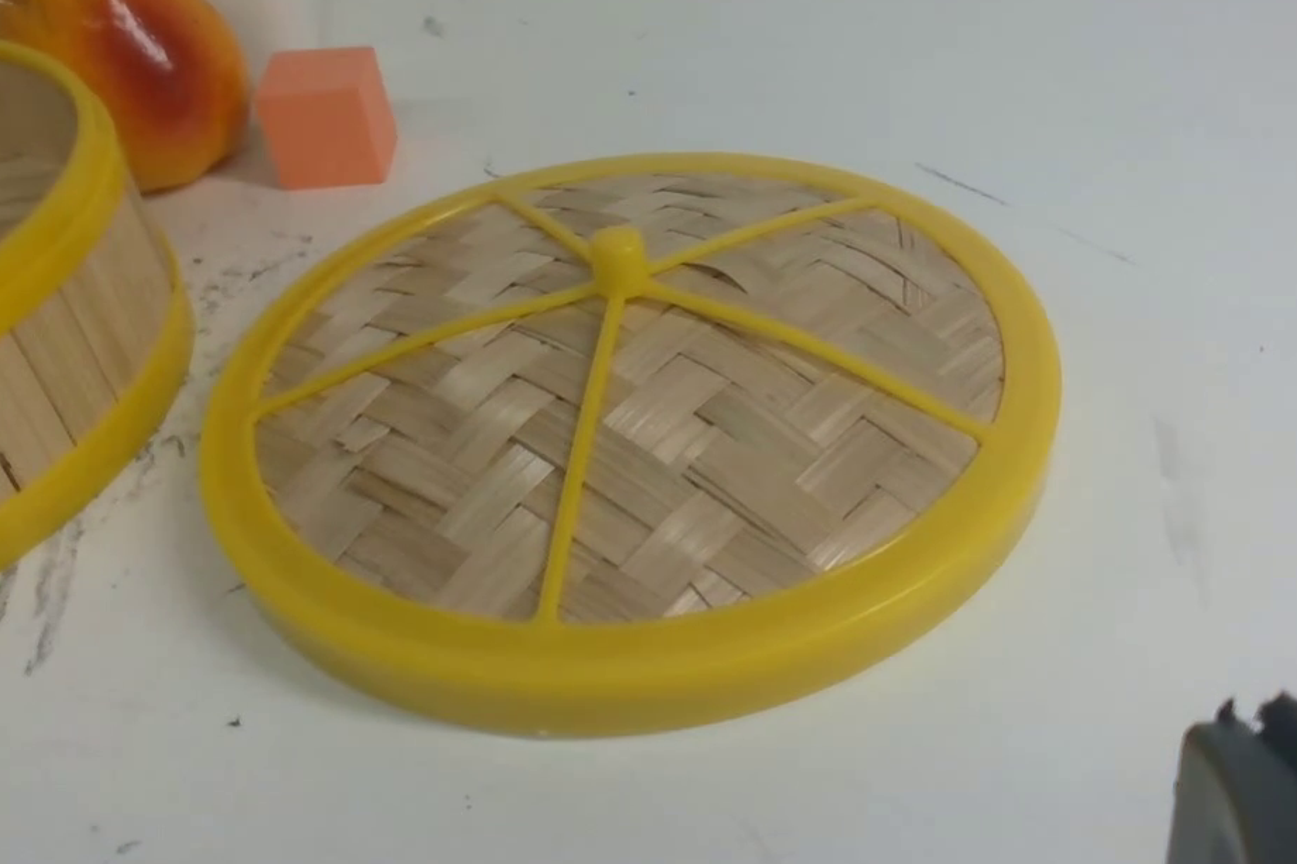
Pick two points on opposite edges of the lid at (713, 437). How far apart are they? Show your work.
True span ≈ 20.8 cm
Endpoints: (206, 483), (1056, 406)
Apparent span = sqrt((1056 - 206)^2 + (483 - 406)^2) = 853 px
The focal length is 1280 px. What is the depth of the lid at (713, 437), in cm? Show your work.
Distance from the camera = focal length * true span / apparent span = 1280 * 20.8 / 853 = 31.2 cm
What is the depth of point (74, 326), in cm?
32.6
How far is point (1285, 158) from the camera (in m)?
0.43
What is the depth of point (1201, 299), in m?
0.37
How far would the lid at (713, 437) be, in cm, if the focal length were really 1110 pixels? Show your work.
Distance from the camera = focal length * true span / apparent span = 1110 * 20.8 / 853 = 27.1 cm
